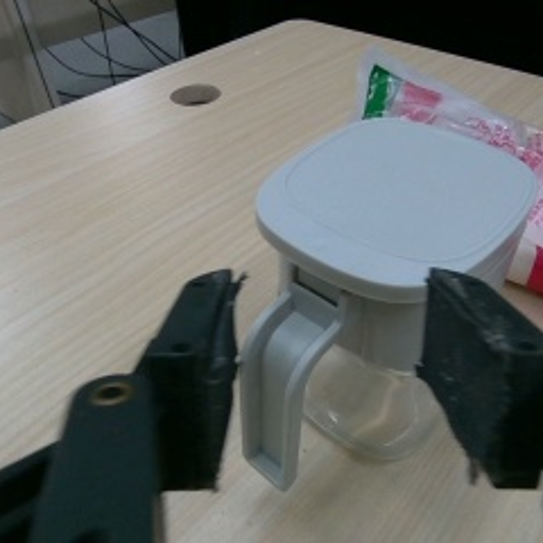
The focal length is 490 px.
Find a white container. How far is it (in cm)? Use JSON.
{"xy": [399, 200], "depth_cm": 15.1}
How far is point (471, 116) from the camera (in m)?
0.290
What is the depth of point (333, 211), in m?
0.148
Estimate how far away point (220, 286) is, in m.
0.095
